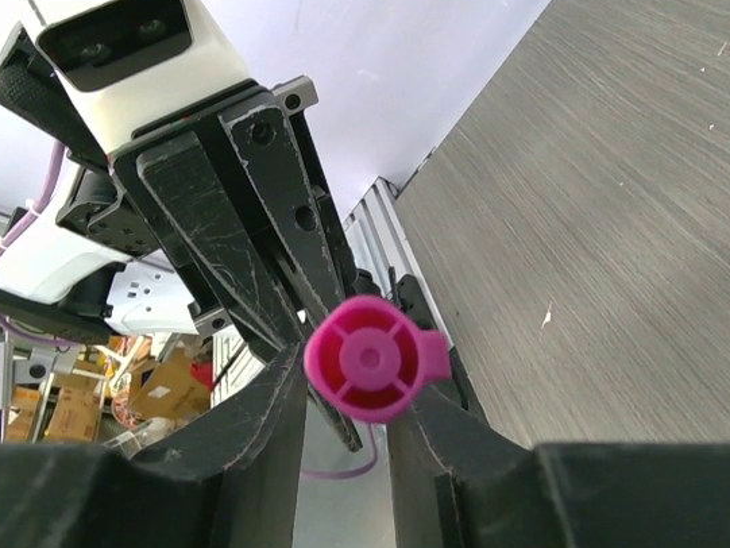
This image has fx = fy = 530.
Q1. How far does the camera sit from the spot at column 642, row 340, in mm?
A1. 382 mm

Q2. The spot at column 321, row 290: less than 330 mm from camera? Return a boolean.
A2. true

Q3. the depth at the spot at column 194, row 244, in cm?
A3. 17.9 cm

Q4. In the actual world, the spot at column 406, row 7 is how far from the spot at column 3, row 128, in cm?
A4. 51.6 cm

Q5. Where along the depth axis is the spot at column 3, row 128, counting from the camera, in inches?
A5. 25.3 in

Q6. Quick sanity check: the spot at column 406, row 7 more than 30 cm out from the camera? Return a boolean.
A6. true

